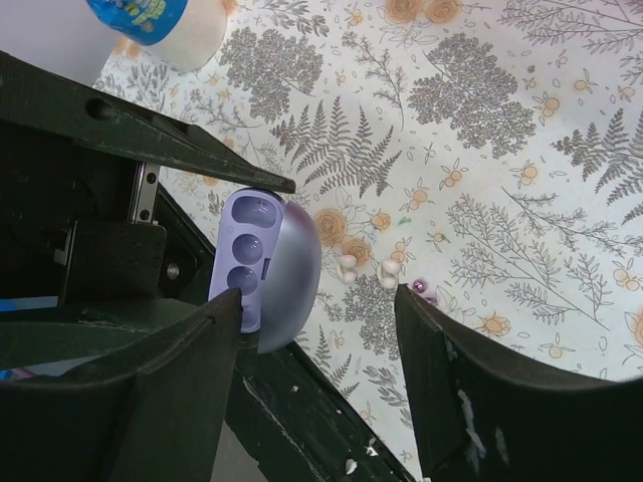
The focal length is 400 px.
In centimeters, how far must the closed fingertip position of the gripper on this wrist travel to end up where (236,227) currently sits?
4.5

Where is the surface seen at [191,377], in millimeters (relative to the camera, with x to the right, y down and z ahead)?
(-30, 30, 90)

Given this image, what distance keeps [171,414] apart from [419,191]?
0.33 m

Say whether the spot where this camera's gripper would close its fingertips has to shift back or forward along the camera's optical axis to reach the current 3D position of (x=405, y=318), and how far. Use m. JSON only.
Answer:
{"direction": "back", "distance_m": 0.020}

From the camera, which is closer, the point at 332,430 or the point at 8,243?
the point at 8,243

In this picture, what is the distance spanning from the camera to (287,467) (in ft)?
1.34

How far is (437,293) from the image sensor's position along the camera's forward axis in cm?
35.9

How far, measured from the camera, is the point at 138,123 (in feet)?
0.50

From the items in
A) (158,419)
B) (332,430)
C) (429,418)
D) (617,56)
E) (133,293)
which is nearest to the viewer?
(158,419)

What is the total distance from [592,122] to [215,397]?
0.35 metres

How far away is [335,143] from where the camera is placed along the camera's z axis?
0.42m

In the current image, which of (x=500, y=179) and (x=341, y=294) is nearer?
(x=500, y=179)

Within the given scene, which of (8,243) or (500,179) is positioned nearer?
(8,243)

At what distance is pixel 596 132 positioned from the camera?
0.32 meters

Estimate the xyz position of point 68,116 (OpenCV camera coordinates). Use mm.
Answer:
(-92, -47, 142)

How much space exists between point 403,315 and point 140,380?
8.7 centimetres

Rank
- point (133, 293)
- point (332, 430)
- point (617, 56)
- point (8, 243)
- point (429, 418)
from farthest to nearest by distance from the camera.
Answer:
point (332, 430)
point (617, 56)
point (133, 293)
point (8, 243)
point (429, 418)

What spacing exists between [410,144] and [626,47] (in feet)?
0.60

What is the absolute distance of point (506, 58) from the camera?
350 mm

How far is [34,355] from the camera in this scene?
15.1cm

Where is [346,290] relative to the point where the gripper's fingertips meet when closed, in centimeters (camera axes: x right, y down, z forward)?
(2.6, 2.6, 24.9)

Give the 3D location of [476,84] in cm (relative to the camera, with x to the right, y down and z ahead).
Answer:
(14.2, -14.7, 35.9)

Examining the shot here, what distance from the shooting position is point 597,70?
31.9 centimetres

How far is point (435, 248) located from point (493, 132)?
0.12 m

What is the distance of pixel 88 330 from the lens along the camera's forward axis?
158mm

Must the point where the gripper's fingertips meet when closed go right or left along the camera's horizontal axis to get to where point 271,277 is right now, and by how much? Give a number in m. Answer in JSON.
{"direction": "left", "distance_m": 0.019}

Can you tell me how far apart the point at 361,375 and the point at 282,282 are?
0.25 m
